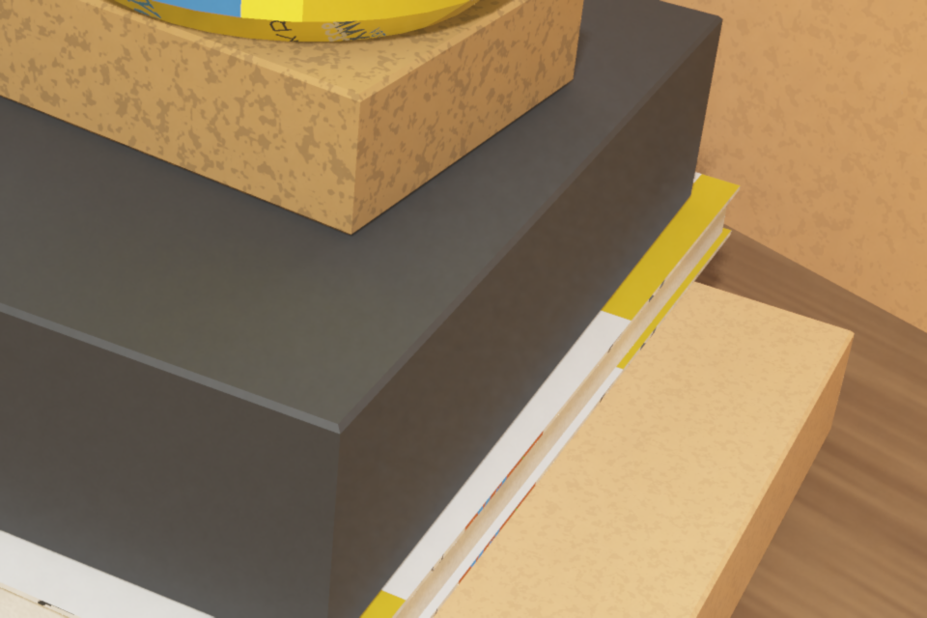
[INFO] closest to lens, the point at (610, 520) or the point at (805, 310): point at (610, 520)
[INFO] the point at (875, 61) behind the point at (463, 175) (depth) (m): 0.11
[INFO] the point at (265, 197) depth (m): 0.28
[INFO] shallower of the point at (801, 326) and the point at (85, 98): point at (85, 98)
